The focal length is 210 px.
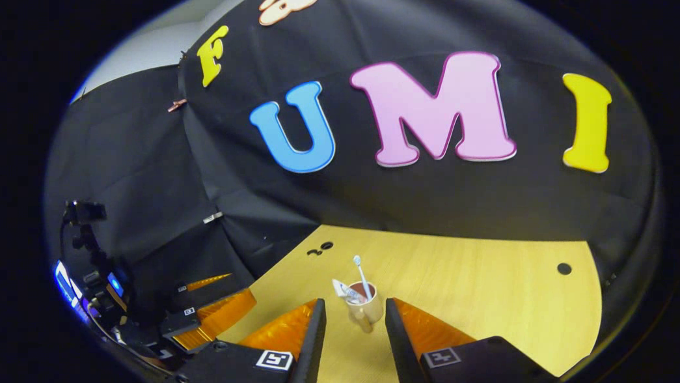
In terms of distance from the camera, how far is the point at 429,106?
0.406 meters

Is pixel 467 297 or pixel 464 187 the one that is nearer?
pixel 467 297

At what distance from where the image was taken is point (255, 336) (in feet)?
0.282

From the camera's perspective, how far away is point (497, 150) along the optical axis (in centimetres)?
37.6

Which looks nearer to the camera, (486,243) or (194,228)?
(486,243)

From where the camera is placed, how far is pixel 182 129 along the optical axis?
2.383ft

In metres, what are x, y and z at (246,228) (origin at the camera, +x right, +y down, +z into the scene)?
(-0.460, 0.200, 0.942)

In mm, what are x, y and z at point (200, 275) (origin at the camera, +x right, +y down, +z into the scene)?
(-756, 486, 847)

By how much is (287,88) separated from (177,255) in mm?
953

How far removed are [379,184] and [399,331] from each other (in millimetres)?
540

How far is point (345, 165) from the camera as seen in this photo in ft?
2.039

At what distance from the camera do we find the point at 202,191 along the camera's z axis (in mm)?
858

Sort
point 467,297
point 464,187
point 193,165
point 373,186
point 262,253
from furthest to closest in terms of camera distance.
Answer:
point 262,253, point 193,165, point 373,186, point 464,187, point 467,297

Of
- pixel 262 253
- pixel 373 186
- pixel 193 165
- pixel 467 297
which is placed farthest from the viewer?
pixel 262 253

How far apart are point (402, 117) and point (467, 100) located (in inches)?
6.43

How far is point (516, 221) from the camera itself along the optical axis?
445 mm

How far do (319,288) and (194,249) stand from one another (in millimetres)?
733

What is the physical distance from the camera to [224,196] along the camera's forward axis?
87.6 cm

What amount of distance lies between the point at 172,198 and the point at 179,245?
0.261 metres

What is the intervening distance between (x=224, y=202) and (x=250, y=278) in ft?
1.718

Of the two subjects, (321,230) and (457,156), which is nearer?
(457,156)

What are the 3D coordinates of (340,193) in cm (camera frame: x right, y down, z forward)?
(0.0, 0.6, 71.3)

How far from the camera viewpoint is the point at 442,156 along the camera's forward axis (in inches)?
18.26
